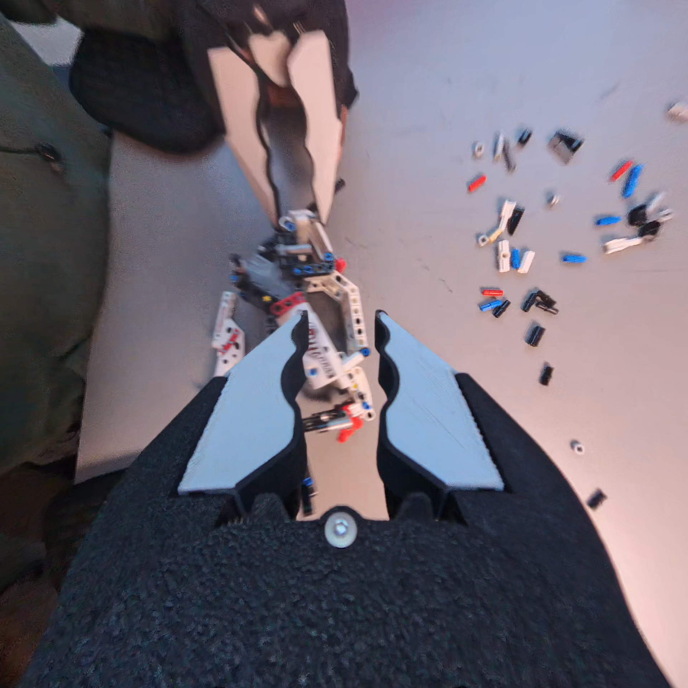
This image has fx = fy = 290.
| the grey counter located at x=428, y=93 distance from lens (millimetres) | 253 |
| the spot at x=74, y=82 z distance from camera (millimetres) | 292 |
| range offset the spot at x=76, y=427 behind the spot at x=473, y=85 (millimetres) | 73 |
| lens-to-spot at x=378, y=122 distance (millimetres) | 260 |
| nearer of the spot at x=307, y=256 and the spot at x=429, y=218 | spot at x=307, y=256 |
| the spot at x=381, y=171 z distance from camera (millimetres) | 260 |
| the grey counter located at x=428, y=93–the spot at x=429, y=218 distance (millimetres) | 110 |
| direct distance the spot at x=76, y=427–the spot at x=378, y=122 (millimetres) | 444 |
